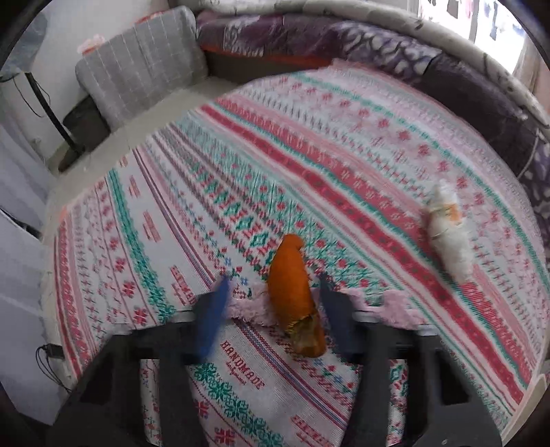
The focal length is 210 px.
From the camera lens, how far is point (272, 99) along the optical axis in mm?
255

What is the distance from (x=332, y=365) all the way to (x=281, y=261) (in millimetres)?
77

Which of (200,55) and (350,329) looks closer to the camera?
(350,329)

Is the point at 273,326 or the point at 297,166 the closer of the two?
the point at 273,326

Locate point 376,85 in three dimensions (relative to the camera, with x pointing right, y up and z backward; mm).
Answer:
(169, 233, -268)

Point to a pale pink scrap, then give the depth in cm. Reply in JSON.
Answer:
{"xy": [254, 306], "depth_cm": 13.0}

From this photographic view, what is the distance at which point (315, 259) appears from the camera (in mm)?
147

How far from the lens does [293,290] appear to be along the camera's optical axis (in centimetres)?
11.6

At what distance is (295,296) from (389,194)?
0.122 m

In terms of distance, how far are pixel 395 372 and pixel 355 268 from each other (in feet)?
0.275

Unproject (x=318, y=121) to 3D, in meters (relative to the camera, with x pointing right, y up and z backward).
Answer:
(0.050, 0.119, -0.220)

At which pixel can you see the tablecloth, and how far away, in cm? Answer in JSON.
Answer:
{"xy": [309, 155], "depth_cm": 19.5}

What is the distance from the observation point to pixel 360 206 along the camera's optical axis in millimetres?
163

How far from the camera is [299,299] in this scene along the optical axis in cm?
11.4

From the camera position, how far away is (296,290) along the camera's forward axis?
0.117m

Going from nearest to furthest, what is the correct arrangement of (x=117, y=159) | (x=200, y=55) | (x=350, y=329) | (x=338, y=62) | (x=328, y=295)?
(x=350, y=329) → (x=328, y=295) → (x=338, y=62) → (x=117, y=159) → (x=200, y=55)

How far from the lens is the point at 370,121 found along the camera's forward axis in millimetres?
210

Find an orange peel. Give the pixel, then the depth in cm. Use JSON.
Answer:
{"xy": [292, 289], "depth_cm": 11.7}

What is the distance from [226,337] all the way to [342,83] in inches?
13.72

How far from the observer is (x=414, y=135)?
0.631ft
